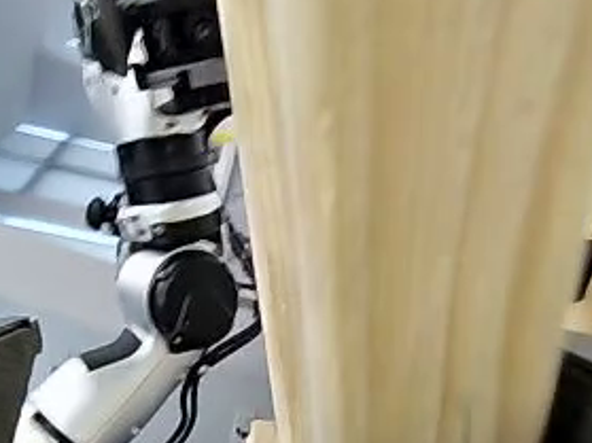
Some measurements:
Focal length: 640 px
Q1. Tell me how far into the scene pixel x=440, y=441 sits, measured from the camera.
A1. 6.5 centimetres

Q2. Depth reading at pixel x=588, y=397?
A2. 6.9 centimetres

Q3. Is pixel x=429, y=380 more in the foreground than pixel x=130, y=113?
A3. Yes

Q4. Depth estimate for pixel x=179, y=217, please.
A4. 37.6 centimetres

